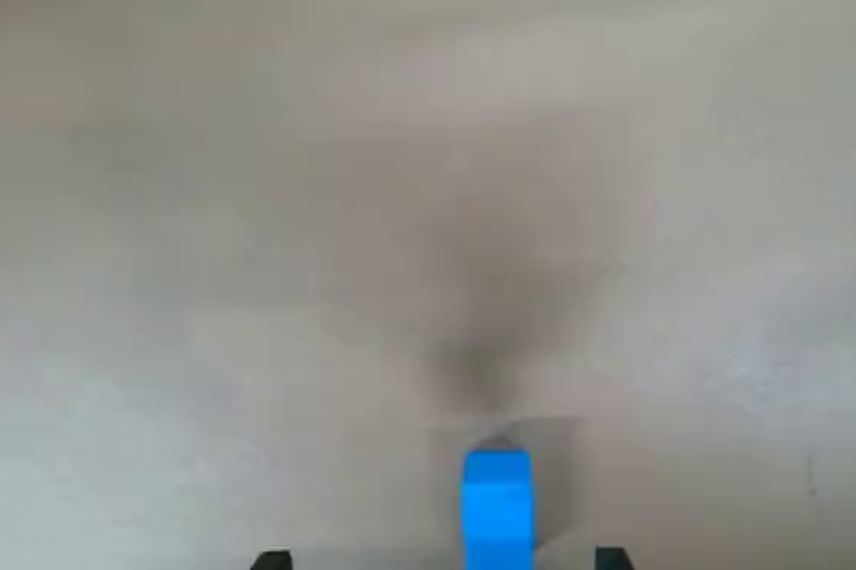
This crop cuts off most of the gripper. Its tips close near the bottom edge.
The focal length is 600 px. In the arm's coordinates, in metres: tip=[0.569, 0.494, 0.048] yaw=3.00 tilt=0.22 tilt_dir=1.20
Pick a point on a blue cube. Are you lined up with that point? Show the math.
Blue cube: at (496, 522)
Spot straight below the gripper: (461, 480)
Error right in the image ~ 0.012 m
Error up in the image ~ 0.004 m
Image right, in the arm's axes = (cos(yaw), sin(yaw)) = (cos(3.00), sin(3.00)) = (-0.990, 0.141)
Image up, in the arm's axes = (-sin(yaw), cos(yaw)) = (-0.141, -0.990)
Move = error right * image right + error up * image up = 0.012 * (-0.990, 0.141) + 0.004 * (-0.141, -0.990) = (-0.012, -0.002) m
Target = tip + move = (0.569, 0.494) + (-0.012, -0.002) = (0.557, 0.492) m
Distance to move = sqrt((-0.012)**2 + (-0.002)**2) = 0.012 m
Lined up (within 0.02 m)? 0.012 < 0.02, so yes
